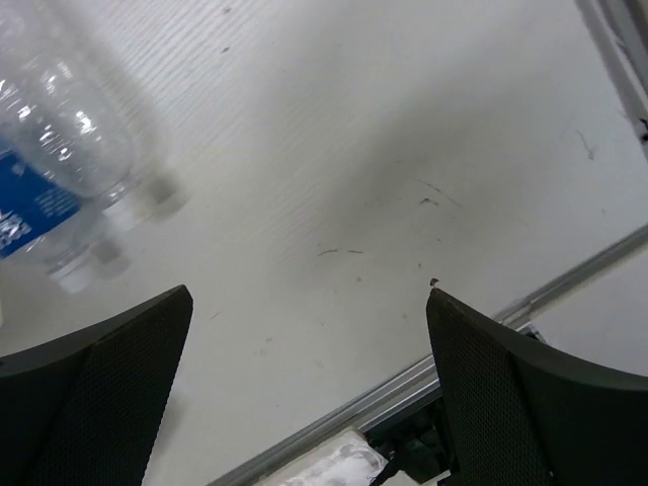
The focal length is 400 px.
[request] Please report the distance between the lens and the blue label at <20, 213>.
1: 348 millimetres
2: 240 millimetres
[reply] 2
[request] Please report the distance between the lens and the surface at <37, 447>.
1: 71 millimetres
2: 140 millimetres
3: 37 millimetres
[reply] 1
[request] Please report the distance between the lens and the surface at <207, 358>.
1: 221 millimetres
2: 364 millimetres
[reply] 2
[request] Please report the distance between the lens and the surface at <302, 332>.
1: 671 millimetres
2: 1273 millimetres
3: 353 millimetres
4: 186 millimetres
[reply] 3
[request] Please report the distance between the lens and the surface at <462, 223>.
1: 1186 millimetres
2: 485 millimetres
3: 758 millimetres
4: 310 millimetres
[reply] 4
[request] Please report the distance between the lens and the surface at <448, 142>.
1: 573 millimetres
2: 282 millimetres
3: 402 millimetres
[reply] 2
